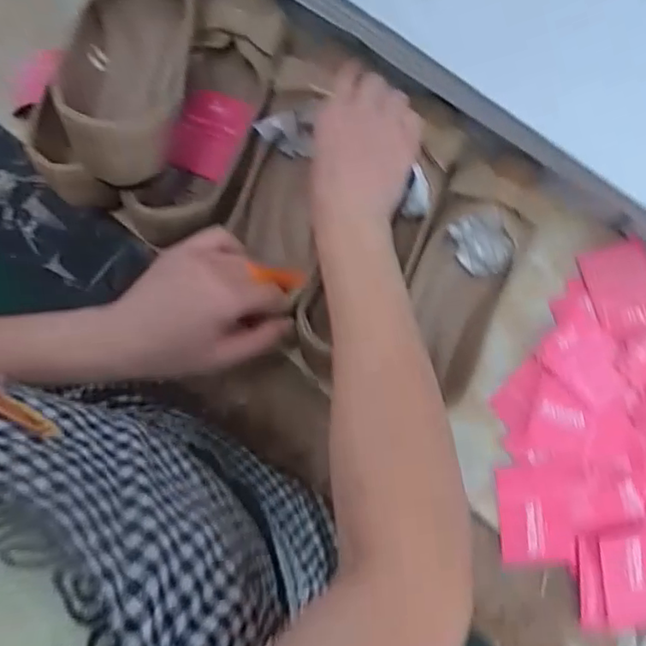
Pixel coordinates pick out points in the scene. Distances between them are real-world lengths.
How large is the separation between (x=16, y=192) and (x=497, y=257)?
0.412 metres

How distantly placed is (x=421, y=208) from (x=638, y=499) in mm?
287

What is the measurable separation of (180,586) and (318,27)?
16.30 inches

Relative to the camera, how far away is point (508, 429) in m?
0.471

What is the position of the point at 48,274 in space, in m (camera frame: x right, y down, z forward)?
(-0.225, -0.046, 0.530)

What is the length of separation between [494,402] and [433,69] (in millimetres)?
270

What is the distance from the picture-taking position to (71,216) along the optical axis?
0.531m

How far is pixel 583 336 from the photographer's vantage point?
0.458m

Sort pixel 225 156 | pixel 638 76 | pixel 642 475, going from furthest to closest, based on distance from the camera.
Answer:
pixel 638 76, pixel 225 156, pixel 642 475

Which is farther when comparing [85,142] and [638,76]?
[638,76]

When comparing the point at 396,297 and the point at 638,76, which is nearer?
the point at 396,297

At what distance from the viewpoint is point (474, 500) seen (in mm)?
476

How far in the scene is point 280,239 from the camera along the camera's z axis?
560mm

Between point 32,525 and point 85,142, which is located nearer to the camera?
point 32,525

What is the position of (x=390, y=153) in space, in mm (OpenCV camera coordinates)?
(52, -127, 421)

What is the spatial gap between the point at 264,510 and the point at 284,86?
13.12 inches

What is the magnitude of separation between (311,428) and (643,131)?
54.2 centimetres

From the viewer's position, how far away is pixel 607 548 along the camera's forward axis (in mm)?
451

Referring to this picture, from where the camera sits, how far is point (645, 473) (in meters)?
0.452

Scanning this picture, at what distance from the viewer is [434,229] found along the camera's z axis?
457mm

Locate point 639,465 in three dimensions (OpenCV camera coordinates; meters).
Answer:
(0.255, 0.112, 0.453)

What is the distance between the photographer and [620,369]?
45.6cm

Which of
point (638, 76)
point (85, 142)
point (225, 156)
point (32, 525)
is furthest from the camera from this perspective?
point (638, 76)
